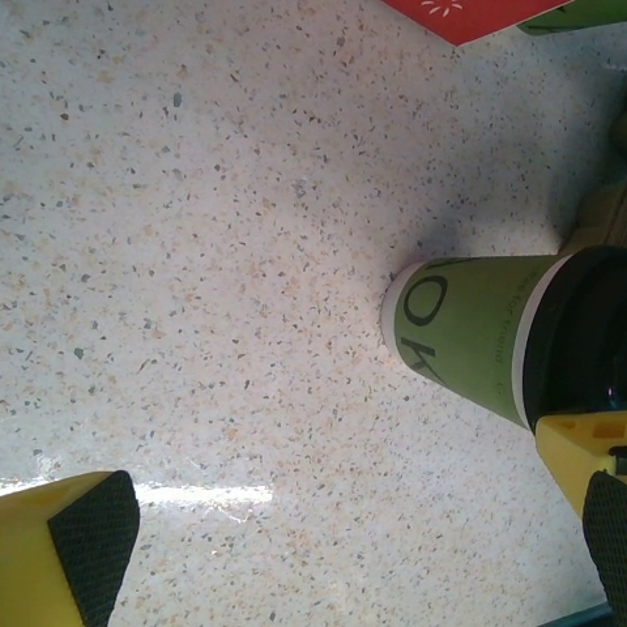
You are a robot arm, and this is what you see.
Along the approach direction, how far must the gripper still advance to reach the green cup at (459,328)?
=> 127 mm
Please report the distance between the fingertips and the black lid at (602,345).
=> 118 mm
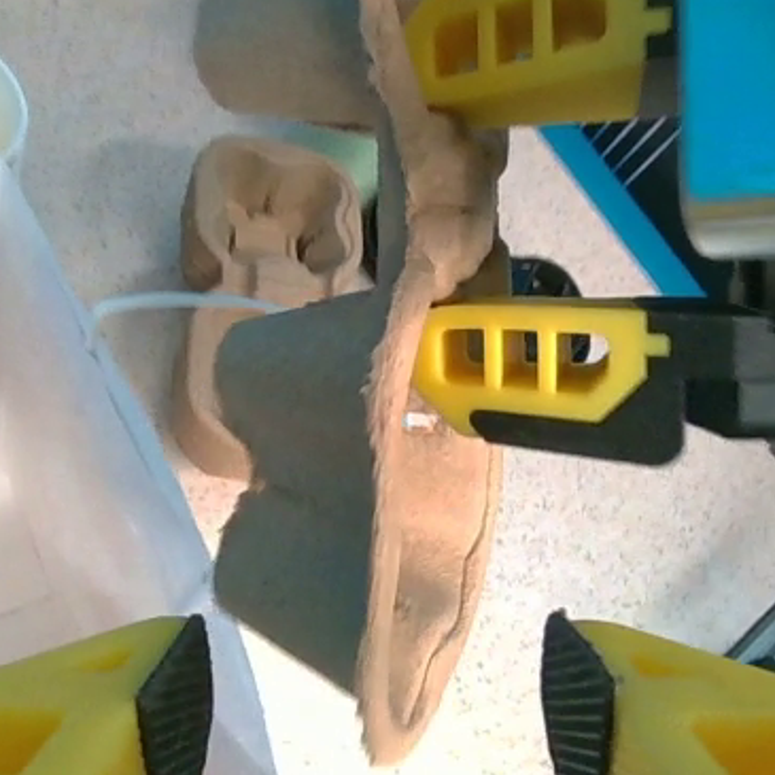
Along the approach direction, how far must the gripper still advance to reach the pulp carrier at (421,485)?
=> 93 mm
